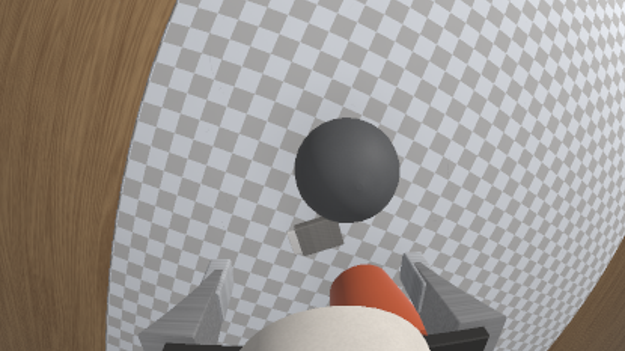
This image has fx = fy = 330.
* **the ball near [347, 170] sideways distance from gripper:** 17mm right.
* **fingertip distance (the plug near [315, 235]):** 91mm.
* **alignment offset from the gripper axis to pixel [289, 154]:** 14mm left and 38mm up.
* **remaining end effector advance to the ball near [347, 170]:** 31mm.
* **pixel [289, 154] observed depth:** 229mm.
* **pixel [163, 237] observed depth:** 249mm.
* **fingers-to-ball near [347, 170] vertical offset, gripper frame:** 42mm up.
